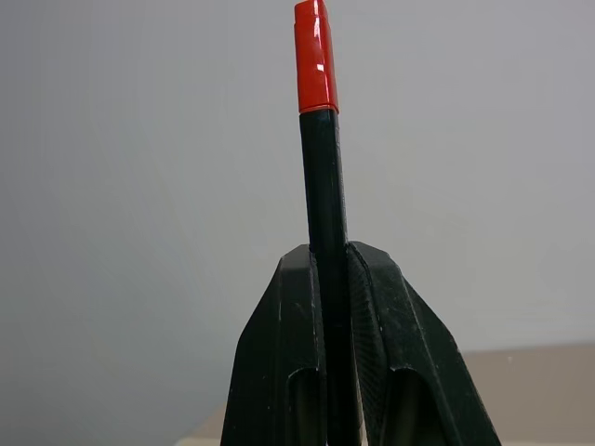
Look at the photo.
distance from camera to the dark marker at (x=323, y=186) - 10cm.
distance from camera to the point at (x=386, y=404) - 6cm.
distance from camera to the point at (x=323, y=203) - 10cm.
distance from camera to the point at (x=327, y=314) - 9cm.
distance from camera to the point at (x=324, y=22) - 11cm.
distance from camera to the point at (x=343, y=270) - 9cm.
